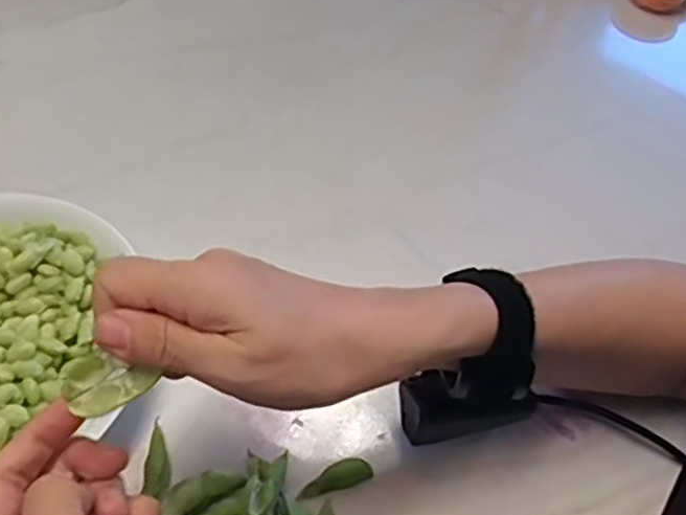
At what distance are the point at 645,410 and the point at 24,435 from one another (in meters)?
0.33

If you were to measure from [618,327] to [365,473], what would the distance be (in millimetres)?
154

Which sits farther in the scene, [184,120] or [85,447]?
[184,120]

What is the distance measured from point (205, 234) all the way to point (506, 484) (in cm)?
24.5

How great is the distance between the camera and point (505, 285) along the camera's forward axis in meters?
0.36

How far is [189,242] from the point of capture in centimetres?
50.3

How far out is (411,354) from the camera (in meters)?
0.31

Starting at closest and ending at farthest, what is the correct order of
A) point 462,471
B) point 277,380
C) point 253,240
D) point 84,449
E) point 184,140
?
1. point 277,380
2. point 84,449
3. point 462,471
4. point 253,240
5. point 184,140

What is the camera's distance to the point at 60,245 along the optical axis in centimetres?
44.4

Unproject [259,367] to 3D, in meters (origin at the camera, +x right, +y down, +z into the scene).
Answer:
(-0.032, 0.041, 0.285)

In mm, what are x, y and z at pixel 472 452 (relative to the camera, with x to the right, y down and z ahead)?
(72, 108, 421)

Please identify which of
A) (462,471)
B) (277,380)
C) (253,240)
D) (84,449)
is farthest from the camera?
(253,240)

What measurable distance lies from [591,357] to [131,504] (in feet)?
0.74

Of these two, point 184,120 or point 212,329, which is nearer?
point 212,329

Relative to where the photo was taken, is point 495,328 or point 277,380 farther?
point 495,328

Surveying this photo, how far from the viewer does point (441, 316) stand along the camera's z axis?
329mm

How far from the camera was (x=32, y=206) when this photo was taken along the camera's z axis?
1.521ft

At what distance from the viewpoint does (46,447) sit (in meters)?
0.31

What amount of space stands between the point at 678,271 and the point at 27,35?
54.9 centimetres

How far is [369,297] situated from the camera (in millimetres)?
327

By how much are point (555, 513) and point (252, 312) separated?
22.1cm

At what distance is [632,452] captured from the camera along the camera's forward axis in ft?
1.42

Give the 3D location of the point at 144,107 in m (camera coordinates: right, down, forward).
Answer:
(-0.154, -0.117, 0.568)
